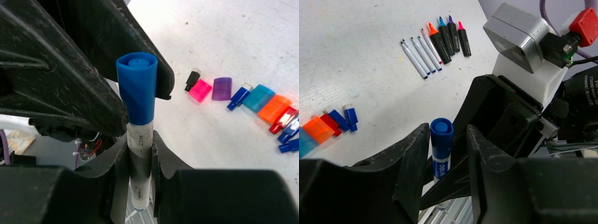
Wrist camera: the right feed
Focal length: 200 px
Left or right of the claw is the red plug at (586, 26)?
right
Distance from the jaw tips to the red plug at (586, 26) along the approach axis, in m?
0.034 metres
